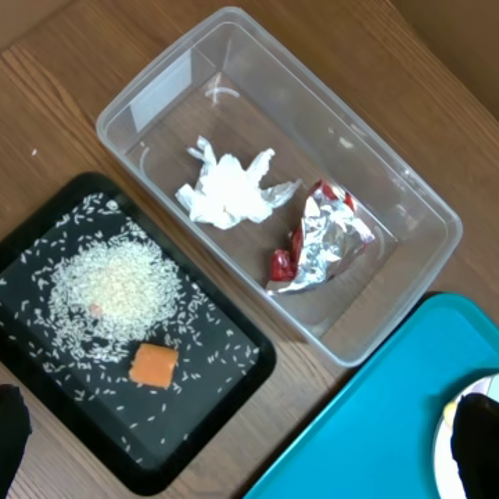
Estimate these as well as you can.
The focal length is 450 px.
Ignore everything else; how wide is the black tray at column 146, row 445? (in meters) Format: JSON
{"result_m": 0.277}
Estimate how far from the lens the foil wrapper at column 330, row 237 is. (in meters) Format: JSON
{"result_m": 0.448}
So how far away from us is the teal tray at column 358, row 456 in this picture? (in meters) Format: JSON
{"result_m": 0.474}
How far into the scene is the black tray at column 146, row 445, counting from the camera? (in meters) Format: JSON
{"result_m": 0.444}
